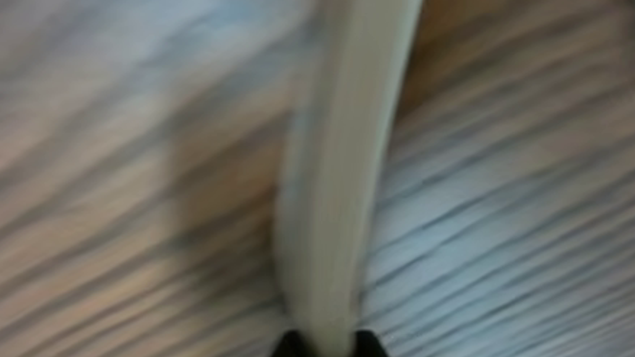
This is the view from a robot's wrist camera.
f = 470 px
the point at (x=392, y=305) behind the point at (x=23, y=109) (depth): 2.0 centimeters
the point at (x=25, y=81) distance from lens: 8.0 centimeters
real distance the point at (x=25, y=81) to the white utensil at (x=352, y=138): 5.7 centimeters
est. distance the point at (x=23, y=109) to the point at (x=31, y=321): 5.1 centimeters
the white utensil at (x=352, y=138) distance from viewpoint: 8.4 centimeters
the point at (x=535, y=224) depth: 9.2 centimeters
